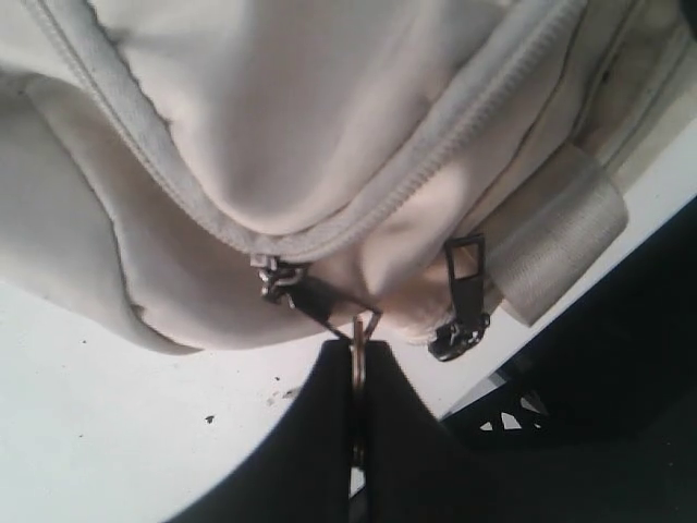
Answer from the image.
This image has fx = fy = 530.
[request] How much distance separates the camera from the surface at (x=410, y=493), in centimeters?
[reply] 6.4
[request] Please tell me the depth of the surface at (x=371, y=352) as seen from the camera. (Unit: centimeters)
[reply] 10.8
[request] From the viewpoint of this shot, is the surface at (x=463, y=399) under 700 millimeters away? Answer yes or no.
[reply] Yes
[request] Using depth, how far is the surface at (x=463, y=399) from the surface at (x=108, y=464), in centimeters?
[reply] 19.5
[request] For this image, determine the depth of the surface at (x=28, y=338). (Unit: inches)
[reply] 11.0
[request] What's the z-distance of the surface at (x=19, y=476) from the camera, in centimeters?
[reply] 28.7
